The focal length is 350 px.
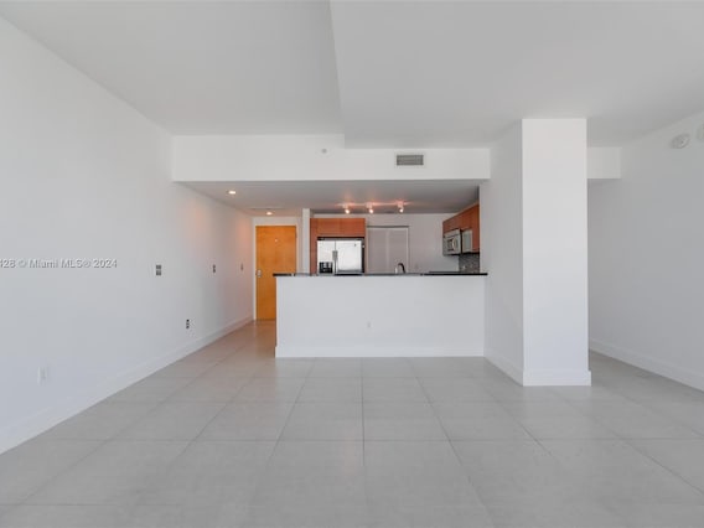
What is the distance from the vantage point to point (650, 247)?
12.6ft

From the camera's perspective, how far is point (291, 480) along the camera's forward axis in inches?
75.1

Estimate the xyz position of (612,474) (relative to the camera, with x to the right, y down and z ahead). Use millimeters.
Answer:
(1451, 1168, 1931)

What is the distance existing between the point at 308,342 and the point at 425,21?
371cm

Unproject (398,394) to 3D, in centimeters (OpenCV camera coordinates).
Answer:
(42, 119, 317)

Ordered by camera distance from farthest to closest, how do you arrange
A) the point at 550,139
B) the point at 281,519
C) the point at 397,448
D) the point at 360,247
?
the point at 360,247, the point at 550,139, the point at 397,448, the point at 281,519

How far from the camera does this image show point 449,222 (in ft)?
21.5

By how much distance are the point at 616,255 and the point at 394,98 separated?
3.50 m

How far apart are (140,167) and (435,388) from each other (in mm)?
3760

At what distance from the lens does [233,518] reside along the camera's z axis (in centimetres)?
162

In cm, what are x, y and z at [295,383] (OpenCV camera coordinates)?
(-56, 120, 351)

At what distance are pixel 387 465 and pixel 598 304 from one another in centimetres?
411

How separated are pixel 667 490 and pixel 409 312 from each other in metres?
3.00

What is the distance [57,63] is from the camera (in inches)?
105

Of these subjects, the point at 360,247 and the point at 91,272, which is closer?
the point at 91,272

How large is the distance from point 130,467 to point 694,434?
3.66 meters

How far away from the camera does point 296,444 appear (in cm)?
228

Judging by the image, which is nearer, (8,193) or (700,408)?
(8,193)

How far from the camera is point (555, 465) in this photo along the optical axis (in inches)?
79.5

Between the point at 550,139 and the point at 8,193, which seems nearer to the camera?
the point at 8,193

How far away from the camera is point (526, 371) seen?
3410 mm

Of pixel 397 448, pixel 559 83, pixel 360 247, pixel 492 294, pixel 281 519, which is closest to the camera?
pixel 281 519

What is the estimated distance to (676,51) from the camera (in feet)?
7.58
